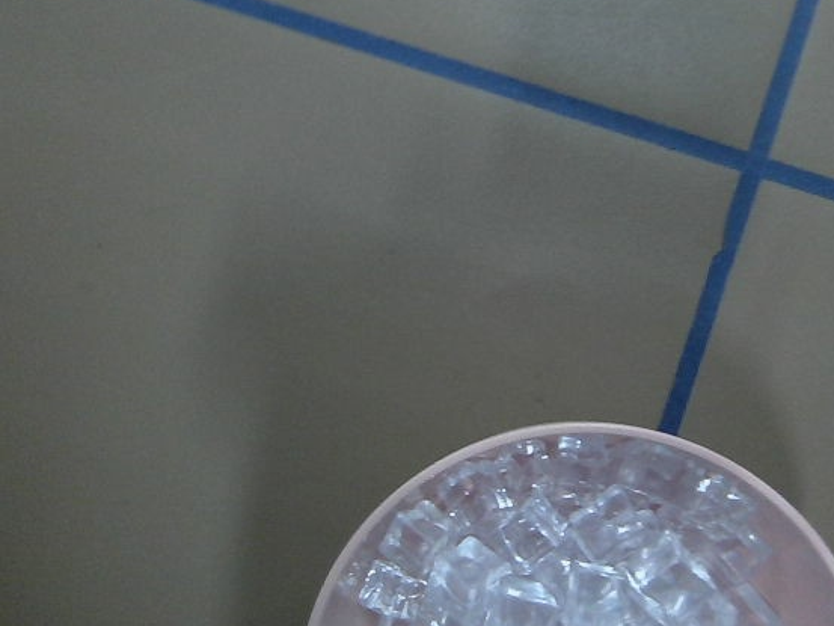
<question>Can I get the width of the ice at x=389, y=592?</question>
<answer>Roughly 1.0 inches</answer>
